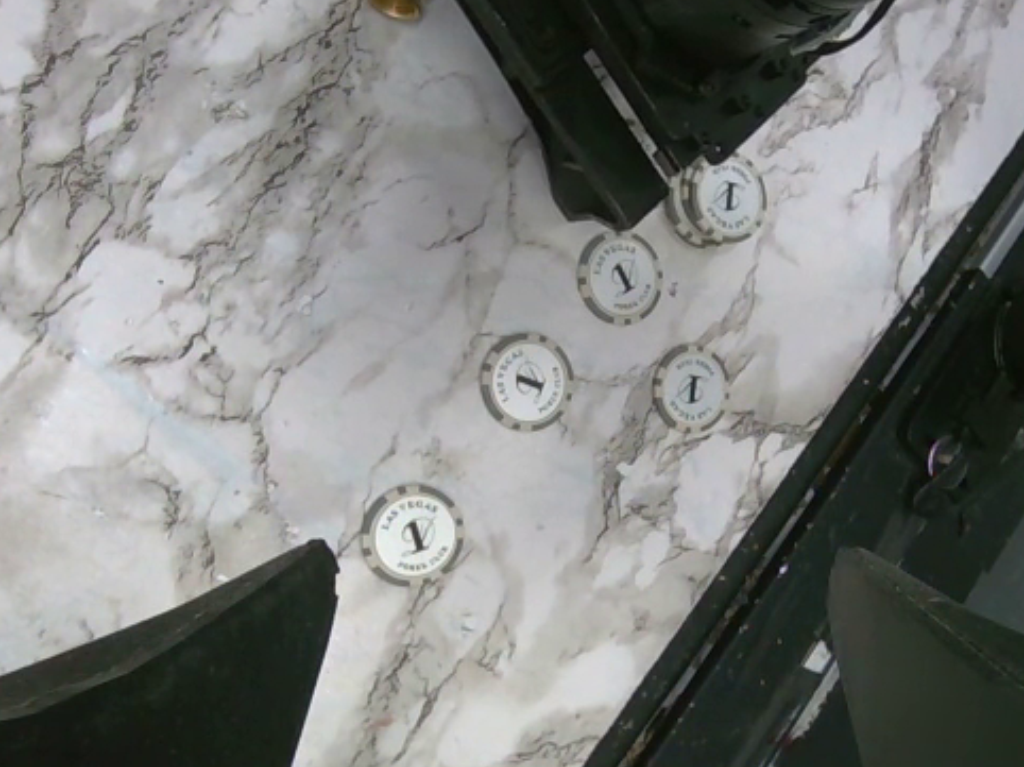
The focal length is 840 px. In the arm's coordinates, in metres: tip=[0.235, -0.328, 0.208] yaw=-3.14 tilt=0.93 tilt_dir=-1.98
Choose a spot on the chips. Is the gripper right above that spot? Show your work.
Chips: at (527, 381)
Where the gripper would land: (364, 493)
Gap right in the image ~ 0.065 m
Gap up in the image ~ 0.043 m
Image right, in the arm's axes = (cos(yaw), sin(yaw)) = (cos(-3.14), sin(-3.14)) = (-1.000, -0.002)
Image up, in the arm's axes = (-sin(yaw), cos(yaw)) = (0.002, -1.000)
Move = gap right * image right + gap up * image up = 0.065 * (-1.000, -0.002) + 0.043 * (0.002, -1.000) = (-0.065, -0.043) m
Target = tip + move = (0.235, -0.328) + (-0.065, -0.043) = (0.170, -0.371) m
Length of the move = sqrt((-0.065)**2 + (-0.043)**2) = 0.078 m
Lined up (within 0.02 m)? 0.078 >= 0.02, so no
